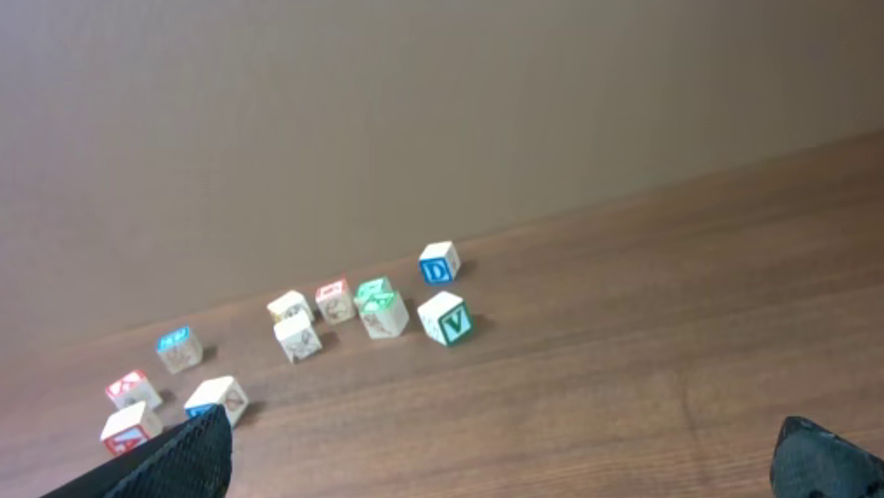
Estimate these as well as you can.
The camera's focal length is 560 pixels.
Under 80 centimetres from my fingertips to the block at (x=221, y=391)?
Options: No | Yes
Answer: Yes
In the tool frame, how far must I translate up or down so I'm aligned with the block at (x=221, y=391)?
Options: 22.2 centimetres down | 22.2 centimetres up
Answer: 22.2 centimetres down
